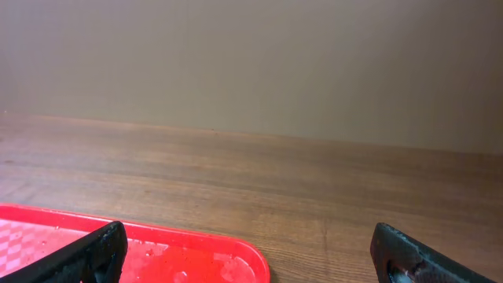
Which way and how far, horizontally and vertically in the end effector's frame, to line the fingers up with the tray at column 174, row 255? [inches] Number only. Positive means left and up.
(3.5, -6.9)
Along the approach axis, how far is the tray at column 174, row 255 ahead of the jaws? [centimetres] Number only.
14.2
